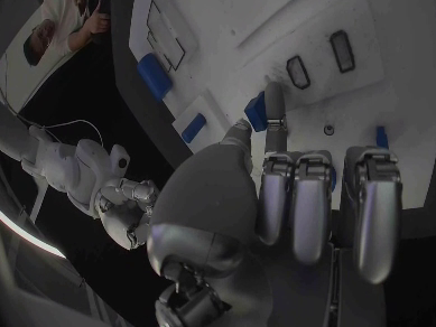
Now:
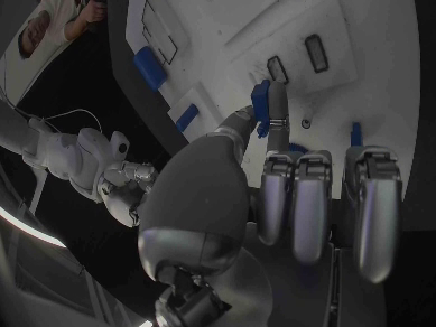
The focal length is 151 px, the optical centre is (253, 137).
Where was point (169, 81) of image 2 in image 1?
[175, 89]
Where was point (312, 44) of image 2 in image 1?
[337, 41]
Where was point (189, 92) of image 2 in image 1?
[196, 100]
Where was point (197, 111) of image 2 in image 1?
[205, 121]
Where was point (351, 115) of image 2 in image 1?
[376, 119]
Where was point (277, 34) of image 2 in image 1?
[299, 31]
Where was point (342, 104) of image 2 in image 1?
[366, 108]
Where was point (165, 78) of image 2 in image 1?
[170, 87]
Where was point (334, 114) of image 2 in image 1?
[357, 119]
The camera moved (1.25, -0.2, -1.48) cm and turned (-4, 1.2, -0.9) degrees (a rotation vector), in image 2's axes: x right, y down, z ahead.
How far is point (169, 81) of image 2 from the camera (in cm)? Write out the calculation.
Match in image 1: (175, 89)
Lens distortion: too large to triangulate
Estimated depth ≈ 23.4 cm
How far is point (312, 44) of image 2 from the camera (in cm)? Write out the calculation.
Match in image 1: (337, 41)
Lens distortion: too large to triangulate
Estimated depth ≈ 9.4 cm
